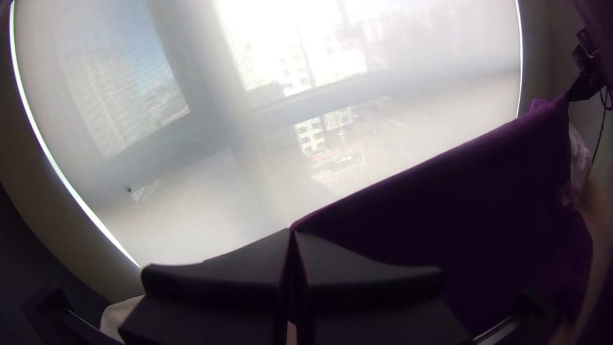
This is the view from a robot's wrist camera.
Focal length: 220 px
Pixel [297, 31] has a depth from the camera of 39.3 cm.
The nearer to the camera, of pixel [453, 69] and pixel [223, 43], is pixel [223, 43].
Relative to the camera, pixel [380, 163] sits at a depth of 60.9 cm.
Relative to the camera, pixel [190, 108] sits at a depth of 42.7 cm.
